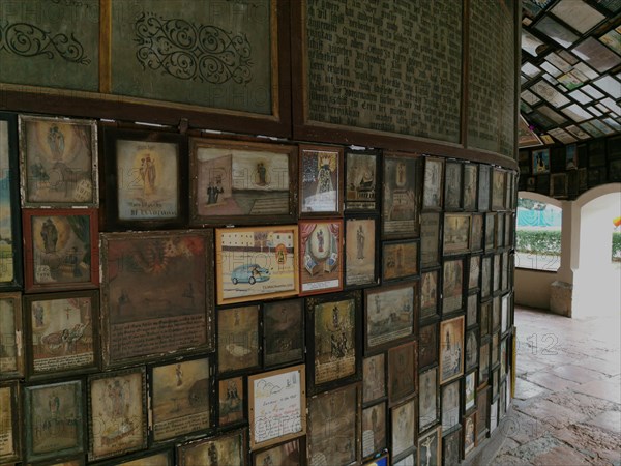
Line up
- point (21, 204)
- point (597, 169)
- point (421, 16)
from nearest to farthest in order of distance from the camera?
point (21, 204) < point (421, 16) < point (597, 169)

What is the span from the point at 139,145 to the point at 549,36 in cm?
593

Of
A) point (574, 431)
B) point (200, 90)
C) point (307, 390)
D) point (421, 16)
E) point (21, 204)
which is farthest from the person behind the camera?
point (574, 431)

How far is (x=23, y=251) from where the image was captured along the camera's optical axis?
148cm

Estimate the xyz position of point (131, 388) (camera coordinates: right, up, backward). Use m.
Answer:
(-0.73, -0.64, -1.67)

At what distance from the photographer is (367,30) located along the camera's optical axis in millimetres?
2234

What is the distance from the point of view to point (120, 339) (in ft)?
5.40

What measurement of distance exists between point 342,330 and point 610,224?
8909 millimetres

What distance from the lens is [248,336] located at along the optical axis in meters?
1.93

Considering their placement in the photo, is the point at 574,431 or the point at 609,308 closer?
the point at 574,431

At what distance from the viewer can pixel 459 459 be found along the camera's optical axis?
9.97 feet

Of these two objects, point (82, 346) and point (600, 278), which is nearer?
point (82, 346)

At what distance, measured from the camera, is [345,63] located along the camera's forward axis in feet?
7.07

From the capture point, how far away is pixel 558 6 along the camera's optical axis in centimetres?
480

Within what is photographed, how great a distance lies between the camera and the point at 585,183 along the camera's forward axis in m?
8.00

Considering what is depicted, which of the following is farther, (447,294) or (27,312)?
(447,294)

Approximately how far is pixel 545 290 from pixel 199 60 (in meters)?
9.29

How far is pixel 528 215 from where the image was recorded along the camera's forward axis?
1470 centimetres

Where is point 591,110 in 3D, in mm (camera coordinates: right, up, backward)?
(4735, 2066, -6863)

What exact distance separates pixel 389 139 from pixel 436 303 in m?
1.17

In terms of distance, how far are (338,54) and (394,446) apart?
2.30 meters

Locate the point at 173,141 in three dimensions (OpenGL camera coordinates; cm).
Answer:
(-57, 38, -171)

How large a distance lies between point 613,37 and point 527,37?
43.2 inches
